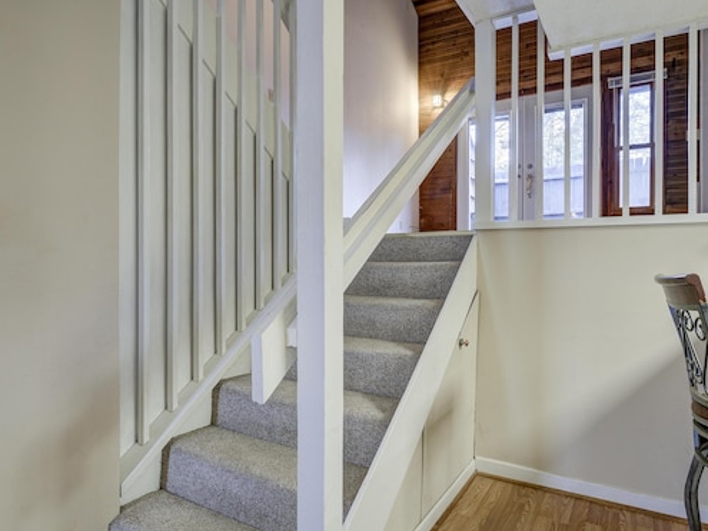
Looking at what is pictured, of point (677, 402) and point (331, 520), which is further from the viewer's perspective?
point (677, 402)

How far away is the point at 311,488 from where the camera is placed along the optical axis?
3.83 ft

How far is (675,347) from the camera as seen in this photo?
191cm

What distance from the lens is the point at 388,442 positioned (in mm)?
1497

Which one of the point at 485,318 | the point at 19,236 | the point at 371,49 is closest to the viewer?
the point at 19,236

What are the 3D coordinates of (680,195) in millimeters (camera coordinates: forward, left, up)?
(4012, -2808, 603)

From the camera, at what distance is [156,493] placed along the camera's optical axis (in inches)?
70.0

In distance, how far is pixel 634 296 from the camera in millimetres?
1981

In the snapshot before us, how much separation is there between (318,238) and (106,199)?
3.08ft

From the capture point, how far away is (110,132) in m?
1.62

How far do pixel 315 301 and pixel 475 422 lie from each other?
1568mm

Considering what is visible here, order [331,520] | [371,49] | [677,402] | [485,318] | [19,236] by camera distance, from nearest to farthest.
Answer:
1. [331,520]
2. [19,236]
3. [677,402]
4. [485,318]
5. [371,49]

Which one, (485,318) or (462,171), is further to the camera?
(462,171)

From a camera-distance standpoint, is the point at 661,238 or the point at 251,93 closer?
the point at 661,238

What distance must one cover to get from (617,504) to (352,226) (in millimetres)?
1699

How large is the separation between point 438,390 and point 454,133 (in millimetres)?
1294

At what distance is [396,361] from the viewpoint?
180cm

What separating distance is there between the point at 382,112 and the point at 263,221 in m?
2.70

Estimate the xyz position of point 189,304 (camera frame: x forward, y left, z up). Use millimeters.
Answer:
(2044, 726, -170)

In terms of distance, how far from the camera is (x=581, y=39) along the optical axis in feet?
7.14

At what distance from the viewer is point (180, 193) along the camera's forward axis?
2000 mm

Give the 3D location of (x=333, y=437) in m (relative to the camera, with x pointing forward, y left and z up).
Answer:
(1.16, 0.05, -0.43)

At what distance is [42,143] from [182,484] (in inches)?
50.4
